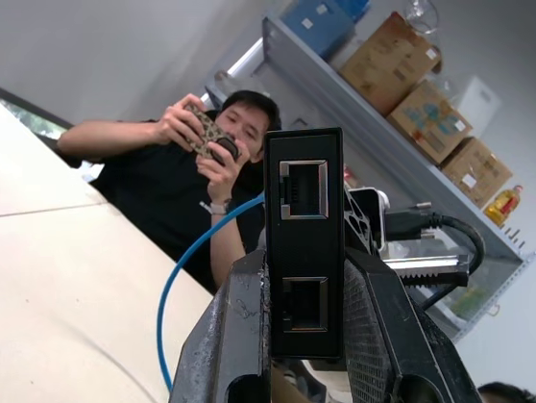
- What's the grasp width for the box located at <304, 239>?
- 2 cm
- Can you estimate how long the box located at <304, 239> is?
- 6 cm
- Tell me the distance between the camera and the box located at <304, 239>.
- 9 cm
